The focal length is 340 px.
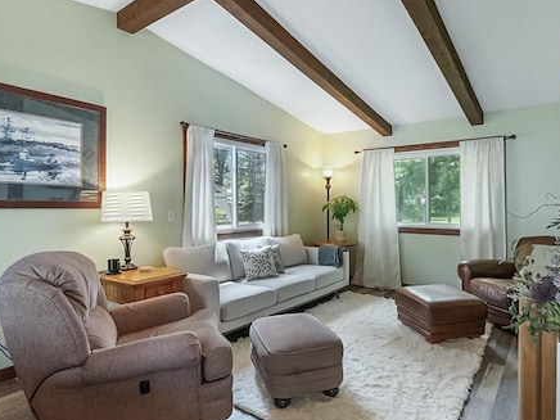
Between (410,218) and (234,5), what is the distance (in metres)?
3.55

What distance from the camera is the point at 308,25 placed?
3057 millimetres

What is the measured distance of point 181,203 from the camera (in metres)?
3.70

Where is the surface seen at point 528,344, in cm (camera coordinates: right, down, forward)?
(114, 62, 144)

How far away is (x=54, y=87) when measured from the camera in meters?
2.83

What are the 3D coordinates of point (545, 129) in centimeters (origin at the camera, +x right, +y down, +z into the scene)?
(312, -95, 367)

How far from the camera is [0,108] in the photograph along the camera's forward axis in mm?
2586

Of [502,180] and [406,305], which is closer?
[406,305]

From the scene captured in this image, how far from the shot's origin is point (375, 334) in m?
3.07

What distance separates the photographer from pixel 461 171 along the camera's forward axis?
420 cm

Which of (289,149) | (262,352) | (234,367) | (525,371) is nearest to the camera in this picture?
(525,371)

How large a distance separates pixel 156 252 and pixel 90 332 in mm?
1702

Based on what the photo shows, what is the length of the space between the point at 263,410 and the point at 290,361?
328mm

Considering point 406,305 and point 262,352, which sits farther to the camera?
point 406,305

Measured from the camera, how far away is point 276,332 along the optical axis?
2.24 meters

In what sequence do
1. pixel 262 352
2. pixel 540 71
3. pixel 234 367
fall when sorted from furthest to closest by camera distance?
pixel 540 71 > pixel 234 367 > pixel 262 352

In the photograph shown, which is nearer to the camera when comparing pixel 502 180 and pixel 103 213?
pixel 103 213

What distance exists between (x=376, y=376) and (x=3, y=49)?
3517 millimetres

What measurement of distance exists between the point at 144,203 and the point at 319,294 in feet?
6.96

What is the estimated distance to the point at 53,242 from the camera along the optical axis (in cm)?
284

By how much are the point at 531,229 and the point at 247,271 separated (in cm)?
338

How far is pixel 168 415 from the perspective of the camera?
1.75 m

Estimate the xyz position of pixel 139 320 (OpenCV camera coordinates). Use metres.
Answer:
(-0.90, 0.72, 2.31)
